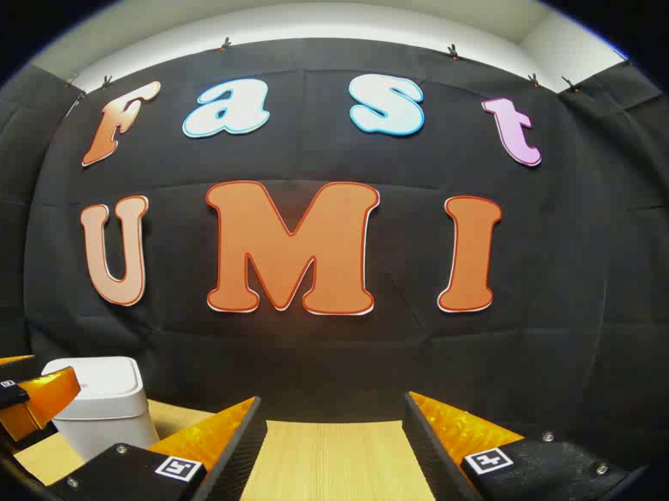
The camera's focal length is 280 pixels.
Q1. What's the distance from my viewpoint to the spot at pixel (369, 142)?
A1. 0.745 m

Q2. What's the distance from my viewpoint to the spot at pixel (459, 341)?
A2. 0.710 m

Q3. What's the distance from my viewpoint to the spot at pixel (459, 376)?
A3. 0.703 m

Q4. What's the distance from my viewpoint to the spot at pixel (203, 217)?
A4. 0.687 m

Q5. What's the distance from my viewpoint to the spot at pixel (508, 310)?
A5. 0.740 m

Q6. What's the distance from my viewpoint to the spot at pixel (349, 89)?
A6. 0.767 m

